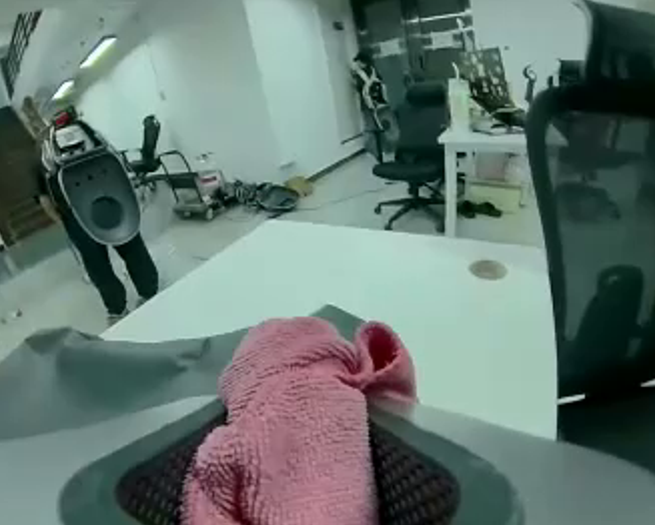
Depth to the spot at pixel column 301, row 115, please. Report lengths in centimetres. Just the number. 346.2
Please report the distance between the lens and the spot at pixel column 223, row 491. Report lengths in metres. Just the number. 0.069
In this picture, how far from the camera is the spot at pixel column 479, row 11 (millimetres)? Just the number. 3258
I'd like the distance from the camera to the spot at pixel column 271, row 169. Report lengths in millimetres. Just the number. 3333
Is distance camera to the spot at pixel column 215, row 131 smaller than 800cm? Yes
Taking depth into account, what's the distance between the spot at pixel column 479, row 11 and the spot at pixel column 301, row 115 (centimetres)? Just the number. 298.4
